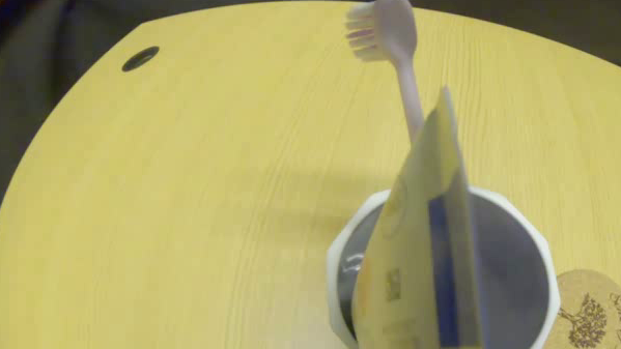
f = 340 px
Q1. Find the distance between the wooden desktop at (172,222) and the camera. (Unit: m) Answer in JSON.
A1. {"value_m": 0.255}

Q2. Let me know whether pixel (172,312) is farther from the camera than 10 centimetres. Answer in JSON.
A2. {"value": true}

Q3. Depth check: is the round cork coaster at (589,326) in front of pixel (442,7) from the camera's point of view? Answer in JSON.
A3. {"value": true}

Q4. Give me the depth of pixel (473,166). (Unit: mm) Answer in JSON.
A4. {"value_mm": 245}

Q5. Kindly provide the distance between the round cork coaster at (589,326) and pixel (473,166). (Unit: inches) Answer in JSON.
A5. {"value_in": 6.9}

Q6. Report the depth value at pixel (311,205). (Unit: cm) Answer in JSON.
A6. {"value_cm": 24.1}

